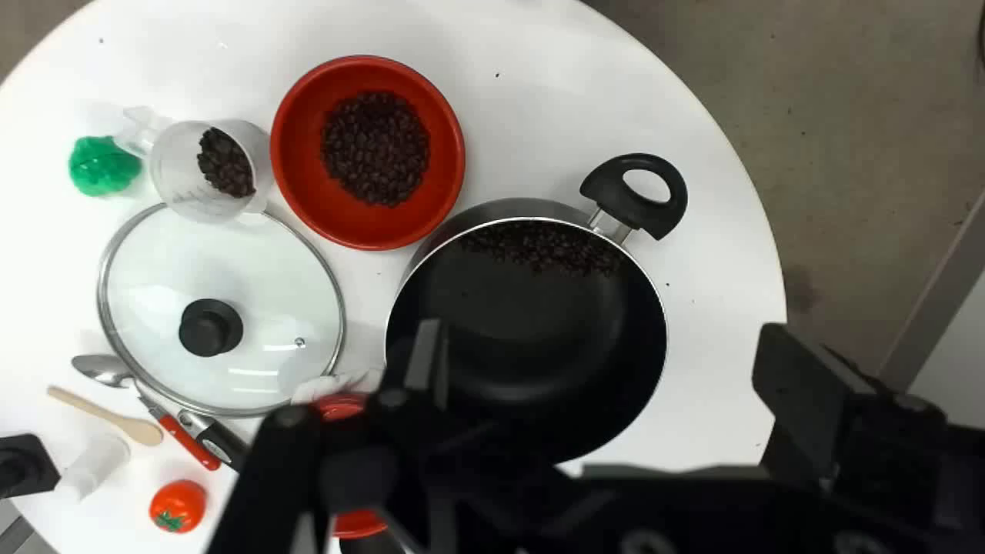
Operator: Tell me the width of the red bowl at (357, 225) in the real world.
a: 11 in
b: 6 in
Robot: b
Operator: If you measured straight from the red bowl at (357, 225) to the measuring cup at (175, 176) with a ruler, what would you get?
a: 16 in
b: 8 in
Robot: b
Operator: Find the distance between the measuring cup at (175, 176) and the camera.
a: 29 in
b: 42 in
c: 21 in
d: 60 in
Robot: c
